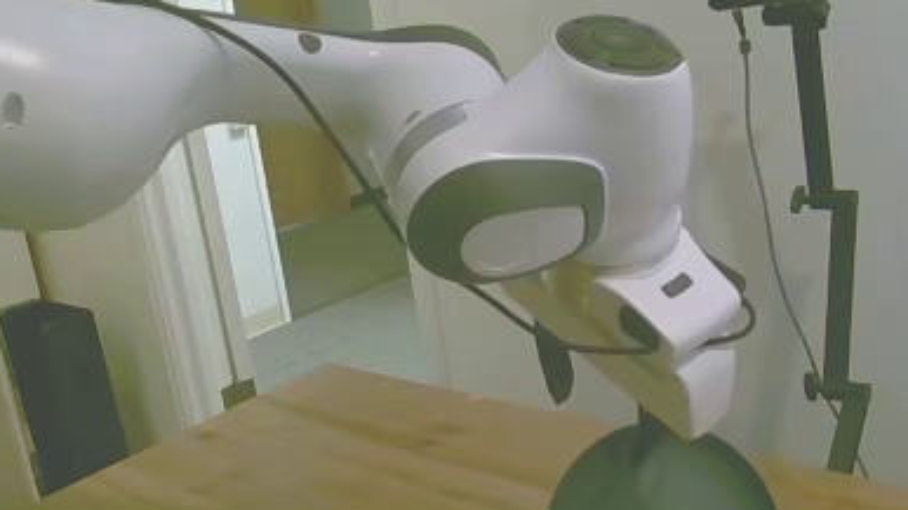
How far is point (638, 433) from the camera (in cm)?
66.1
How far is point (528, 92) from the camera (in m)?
0.487
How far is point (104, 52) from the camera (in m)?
0.397
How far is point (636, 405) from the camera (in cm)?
64.5
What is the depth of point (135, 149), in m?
0.411
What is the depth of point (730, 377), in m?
0.581
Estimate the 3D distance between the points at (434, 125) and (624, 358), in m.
0.216
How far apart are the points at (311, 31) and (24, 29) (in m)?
0.189
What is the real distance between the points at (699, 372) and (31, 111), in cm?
39.0
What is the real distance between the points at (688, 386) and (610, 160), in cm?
15.5
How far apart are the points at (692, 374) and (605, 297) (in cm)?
7.0
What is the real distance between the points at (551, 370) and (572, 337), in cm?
7.5
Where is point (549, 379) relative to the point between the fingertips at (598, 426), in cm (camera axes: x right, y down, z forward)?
-3.8, -3.6, 0.6
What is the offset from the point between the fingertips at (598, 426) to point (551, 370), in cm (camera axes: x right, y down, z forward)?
-3.7, -4.5, -0.5
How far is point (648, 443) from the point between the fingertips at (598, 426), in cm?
7.1
